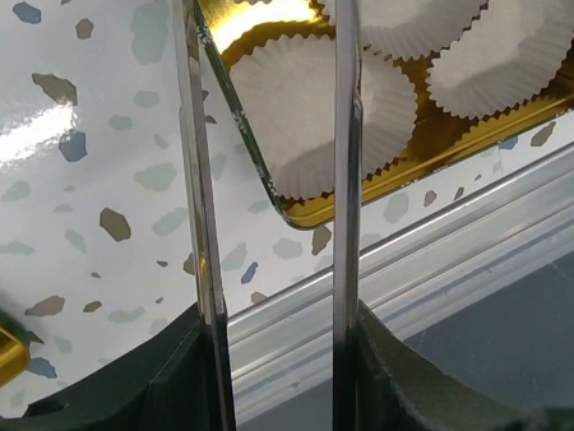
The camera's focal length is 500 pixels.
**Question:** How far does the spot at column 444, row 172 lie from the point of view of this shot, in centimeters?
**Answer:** 29.5 cm

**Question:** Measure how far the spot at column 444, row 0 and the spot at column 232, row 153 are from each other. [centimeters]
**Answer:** 12.0 cm

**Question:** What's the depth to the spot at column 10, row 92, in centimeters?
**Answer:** 21.2 cm

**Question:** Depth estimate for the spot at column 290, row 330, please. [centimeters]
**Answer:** 32.2 cm

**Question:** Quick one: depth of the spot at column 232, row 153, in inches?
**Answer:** 9.9 in

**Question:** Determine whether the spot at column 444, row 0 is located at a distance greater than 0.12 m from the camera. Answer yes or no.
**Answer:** yes

